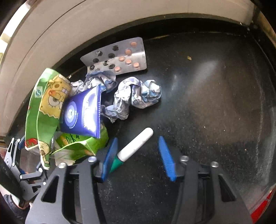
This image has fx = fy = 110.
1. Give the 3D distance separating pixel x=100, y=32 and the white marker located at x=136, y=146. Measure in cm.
18.5
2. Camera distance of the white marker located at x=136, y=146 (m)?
0.120
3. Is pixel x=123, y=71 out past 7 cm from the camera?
yes
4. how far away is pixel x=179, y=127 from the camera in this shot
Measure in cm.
12.7
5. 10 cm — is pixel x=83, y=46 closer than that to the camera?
no
